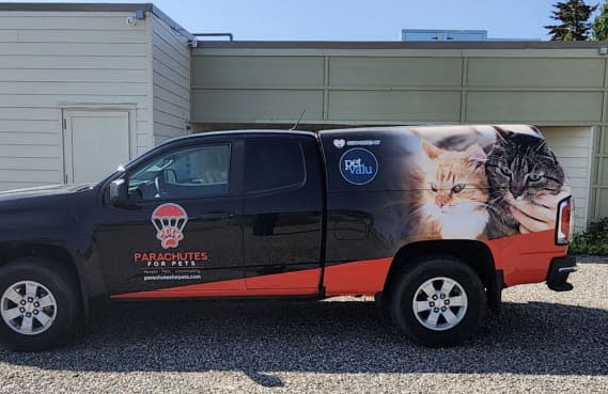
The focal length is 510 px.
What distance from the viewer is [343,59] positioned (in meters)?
10.4

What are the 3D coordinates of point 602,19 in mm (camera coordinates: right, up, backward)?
(14152, 8431, -24725)

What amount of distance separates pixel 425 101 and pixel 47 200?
25.6ft

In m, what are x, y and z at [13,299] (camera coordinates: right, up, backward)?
(-2.61, -0.92, -4.48)

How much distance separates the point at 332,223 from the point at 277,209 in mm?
520

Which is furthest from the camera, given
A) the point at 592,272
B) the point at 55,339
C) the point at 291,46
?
the point at 291,46

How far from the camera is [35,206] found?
450 cm

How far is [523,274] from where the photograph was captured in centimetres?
475

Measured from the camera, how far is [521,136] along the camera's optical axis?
15.7ft

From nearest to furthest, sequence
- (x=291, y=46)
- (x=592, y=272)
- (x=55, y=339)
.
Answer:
1. (x=55, y=339)
2. (x=592, y=272)
3. (x=291, y=46)

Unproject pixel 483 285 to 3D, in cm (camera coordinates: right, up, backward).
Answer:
(172, -85, -494)

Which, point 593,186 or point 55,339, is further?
point 593,186

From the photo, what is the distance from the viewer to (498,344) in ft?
15.9

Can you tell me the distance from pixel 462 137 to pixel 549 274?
151cm

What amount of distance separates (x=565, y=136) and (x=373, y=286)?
26.2ft

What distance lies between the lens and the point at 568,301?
6.42 meters

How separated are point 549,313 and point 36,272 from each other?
5.42 m

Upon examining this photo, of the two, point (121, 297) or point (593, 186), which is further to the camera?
point (593, 186)

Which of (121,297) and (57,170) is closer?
(121,297)

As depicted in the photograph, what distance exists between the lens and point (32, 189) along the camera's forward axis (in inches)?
202

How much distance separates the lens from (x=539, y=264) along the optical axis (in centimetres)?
474

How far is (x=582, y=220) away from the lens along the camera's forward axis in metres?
10.6

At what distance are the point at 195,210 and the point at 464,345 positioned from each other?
2.78 metres
